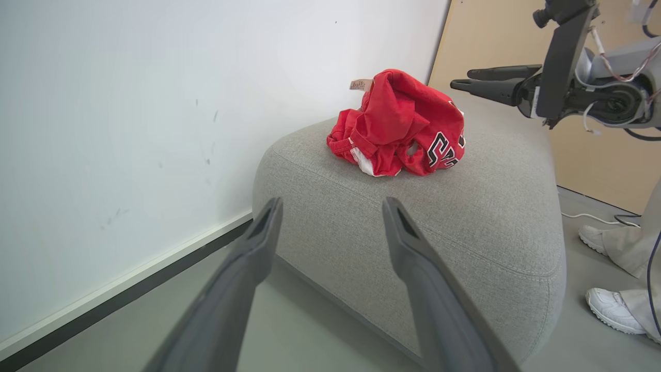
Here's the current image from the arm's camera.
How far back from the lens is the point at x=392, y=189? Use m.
Approximately 0.390 m

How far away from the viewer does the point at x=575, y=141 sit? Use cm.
Approximately 116.9 cm

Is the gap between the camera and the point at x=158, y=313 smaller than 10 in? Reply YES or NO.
NO

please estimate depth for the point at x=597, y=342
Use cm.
Approximately 57.7 cm

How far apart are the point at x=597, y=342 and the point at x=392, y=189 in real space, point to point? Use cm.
Approximately 71.2 cm

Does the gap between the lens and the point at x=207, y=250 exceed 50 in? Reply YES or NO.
NO

